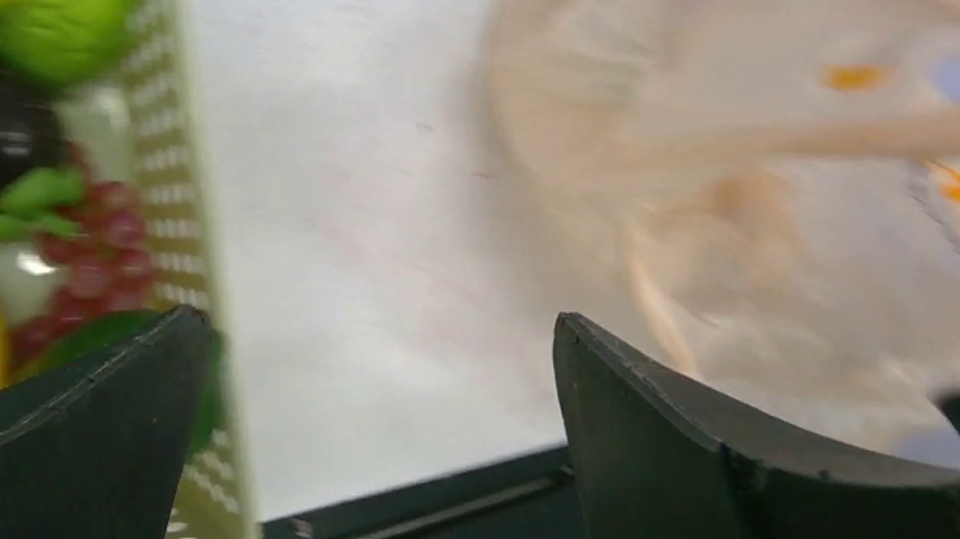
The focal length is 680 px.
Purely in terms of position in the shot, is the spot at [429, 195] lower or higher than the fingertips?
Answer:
The spot at [429, 195] is higher in the shot.
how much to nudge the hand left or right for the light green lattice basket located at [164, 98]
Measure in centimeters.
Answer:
About 9.3 centimeters to the left.
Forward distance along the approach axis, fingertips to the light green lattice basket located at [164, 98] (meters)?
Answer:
Around 0.139 meters to go.
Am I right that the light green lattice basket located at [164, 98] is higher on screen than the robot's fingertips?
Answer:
Yes.
